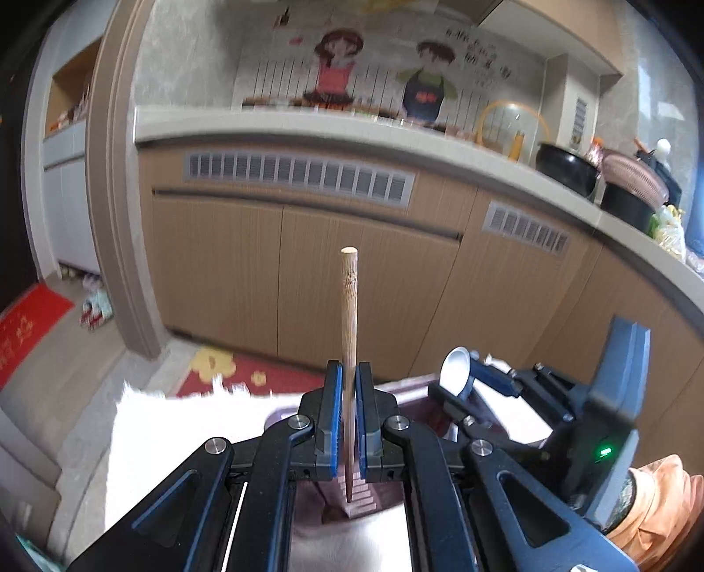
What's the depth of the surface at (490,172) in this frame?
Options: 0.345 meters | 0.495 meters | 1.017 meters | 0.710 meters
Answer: 0.495 meters
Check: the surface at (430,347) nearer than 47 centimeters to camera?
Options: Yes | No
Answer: No
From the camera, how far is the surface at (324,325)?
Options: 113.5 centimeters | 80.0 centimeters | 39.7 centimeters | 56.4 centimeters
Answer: 80.0 centimeters
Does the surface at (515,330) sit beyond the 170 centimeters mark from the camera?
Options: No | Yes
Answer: No
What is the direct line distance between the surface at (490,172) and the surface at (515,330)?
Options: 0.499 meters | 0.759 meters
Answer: 0.499 meters
